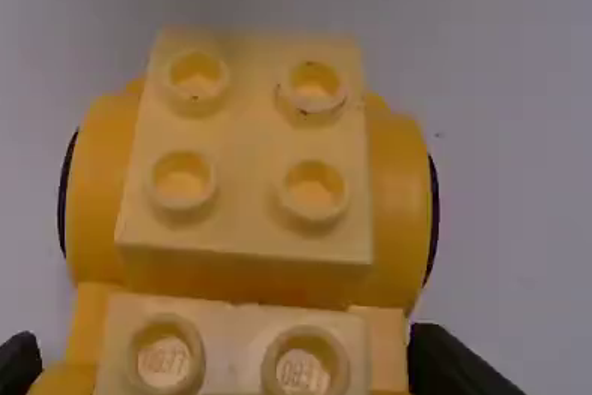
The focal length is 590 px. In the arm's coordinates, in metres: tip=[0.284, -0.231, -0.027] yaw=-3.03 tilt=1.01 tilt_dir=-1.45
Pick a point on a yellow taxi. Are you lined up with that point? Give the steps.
Yellow taxi: at (248, 206)
Where the gripper would land if lowered vertically: (226, 362)
Offset right in the image ≈ 0.003 m
Offset up in the image ≈ 0.013 m
Image right, in the arm's axes = (cos(yaw), sin(yaw)) = (cos(-3.03), sin(-3.03)) = (-0.994, -0.111)
Image up, in the arm's axes = (-sin(yaw), cos(yaw)) = (0.111, -0.994)
Move = offset right × image right + offset up × image up = 0.003 × (-0.994, -0.111) + 0.013 × (0.111, -0.994) = (-0.002, -0.013) m
New position = tip + move = (0.284, -0.231) + (-0.002, -0.013) = (0.282, -0.244) m
Distance to move = √((-0.002)² + (-0.013)²) = 0.013 m
Lined up (within 0.02 m)? 0.013 < 0.02, so yes
